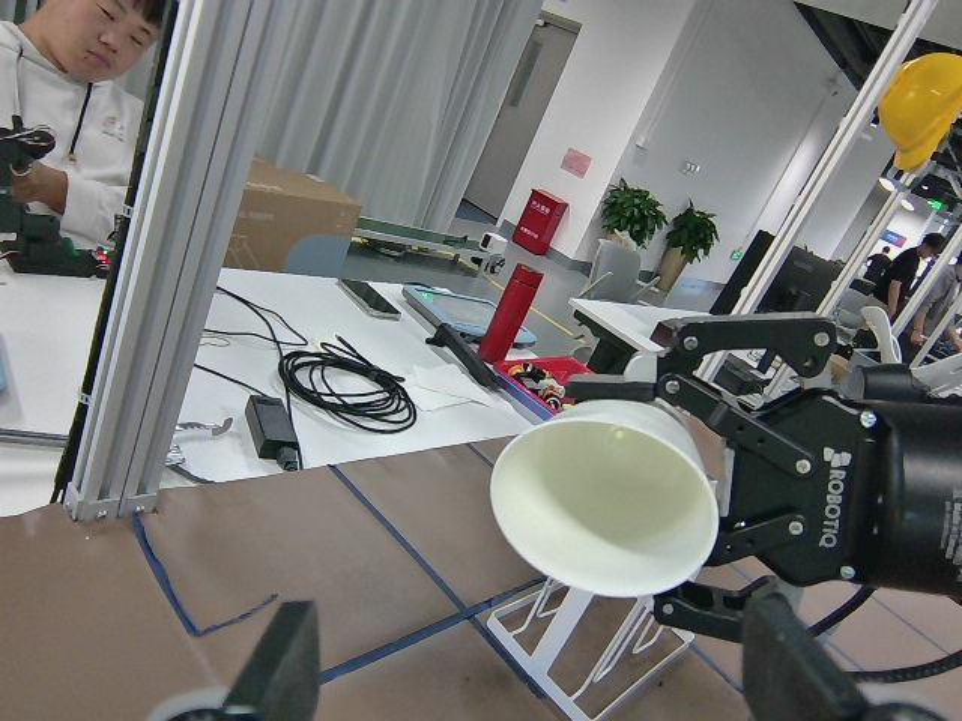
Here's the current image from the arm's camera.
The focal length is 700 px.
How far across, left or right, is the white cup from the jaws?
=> right by 4.2 centimetres
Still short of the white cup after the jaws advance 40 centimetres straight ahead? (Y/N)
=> N
